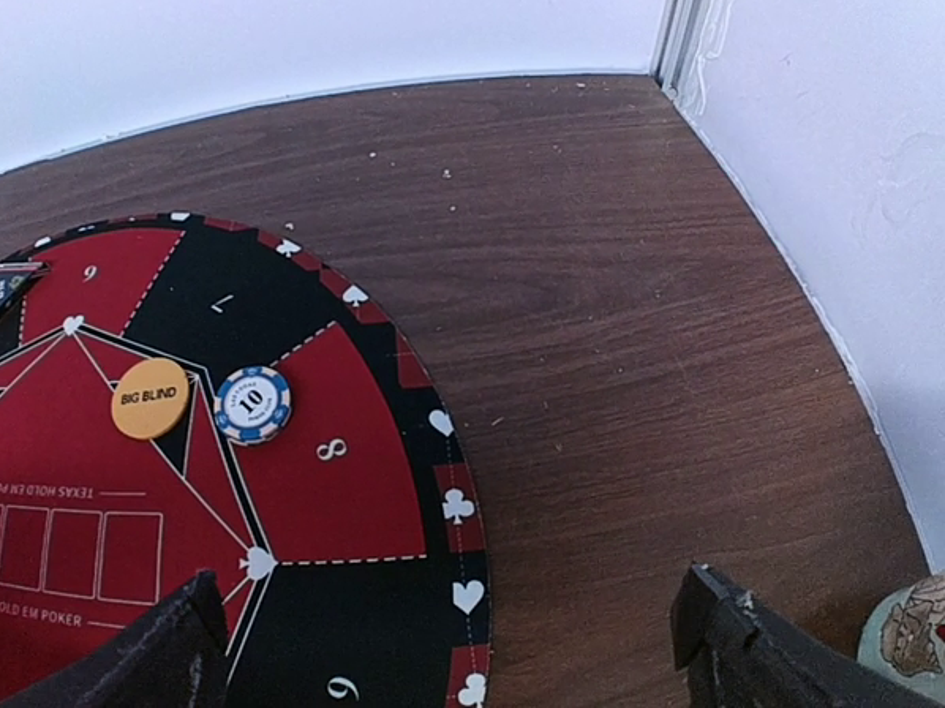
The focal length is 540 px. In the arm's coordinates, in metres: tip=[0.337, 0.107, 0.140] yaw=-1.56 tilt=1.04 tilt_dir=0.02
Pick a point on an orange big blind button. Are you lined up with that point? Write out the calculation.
Orange big blind button: pixel (149, 400)
Spot straight below the gripper: (462, 639)
Error right in the picture: about -0.165 m
Error up in the picture: about 0.108 m
Picture right, in the arm's axes = (cos(yaw), sin(yaw)) = (cos(-1.56), sin(-1.56)) = (0.011, -1.000)
Picture up, in the arm's axes = (-sin(yaw), cos(yaw)) = (1.000, 0.011)
Move = error right * picture right + error up * picture up = -0.165 * (0.011, -1.000) + 0.108 * (1.000, 0.011) = (0.106, 0.166) m
Target = tip + move = (0.337, 0.107) + (0.106, 0.166) = (0.443, 0.273) m
Length of the move = sqrt(0.106^2 + 0.166^2) = 0.197 m
Lined up (within 0.02 m)? 0.197 >= 0.02, so no
